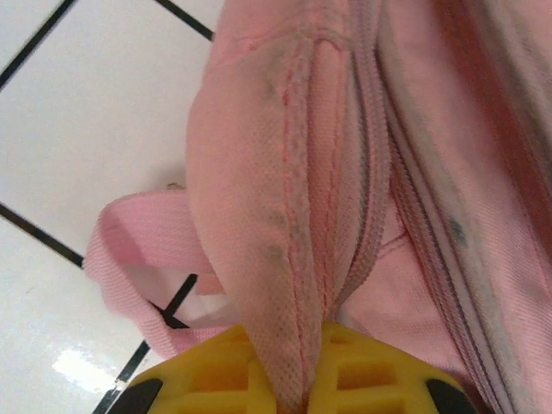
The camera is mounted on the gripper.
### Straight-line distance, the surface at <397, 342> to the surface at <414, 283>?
2.4 cm

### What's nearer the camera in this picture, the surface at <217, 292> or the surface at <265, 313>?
the surface at <265, 313>

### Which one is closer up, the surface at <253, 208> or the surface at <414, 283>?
the surface at <253, 208>

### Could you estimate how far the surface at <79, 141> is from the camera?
13.7 cm

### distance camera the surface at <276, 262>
6.9 cm

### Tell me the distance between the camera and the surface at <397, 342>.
14.5 cm

